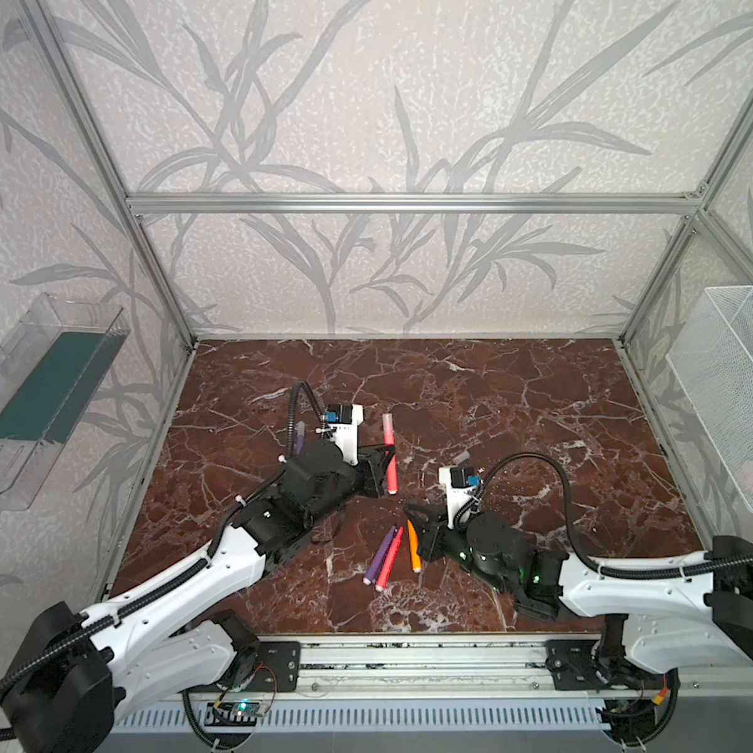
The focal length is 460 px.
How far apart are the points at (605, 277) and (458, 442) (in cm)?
56.2
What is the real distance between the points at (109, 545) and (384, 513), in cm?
56.1
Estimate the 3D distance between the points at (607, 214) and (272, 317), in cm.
84.0
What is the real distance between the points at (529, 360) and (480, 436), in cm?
27.9
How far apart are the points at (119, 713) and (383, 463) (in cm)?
43.4
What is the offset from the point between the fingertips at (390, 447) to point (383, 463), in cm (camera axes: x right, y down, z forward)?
-1.2, 2.1, -2.8
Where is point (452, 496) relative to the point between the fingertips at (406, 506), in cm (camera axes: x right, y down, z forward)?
6.8, -3.6, -7.8
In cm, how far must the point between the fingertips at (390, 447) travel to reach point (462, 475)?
13.8
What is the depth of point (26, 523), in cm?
73.4
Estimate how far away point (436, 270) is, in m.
1.132
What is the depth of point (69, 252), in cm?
82.7
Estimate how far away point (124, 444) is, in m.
0.999
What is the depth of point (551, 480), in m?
0.976
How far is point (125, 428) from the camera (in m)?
1.003
